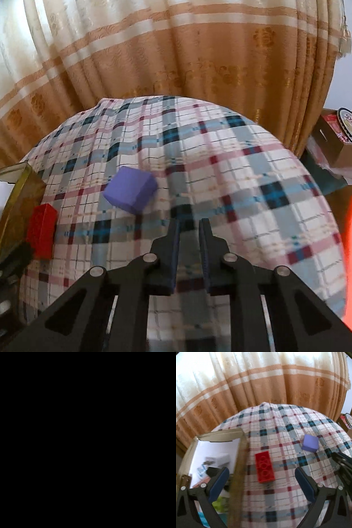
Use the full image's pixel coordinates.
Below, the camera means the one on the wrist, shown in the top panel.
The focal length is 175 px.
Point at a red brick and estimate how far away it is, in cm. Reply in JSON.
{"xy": [41, 231], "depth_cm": 12.8}
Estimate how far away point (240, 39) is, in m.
0.374
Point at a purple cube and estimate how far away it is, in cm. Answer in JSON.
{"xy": [130, 189], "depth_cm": 15.0}
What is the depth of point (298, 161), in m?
0.149
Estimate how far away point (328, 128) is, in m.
0.551
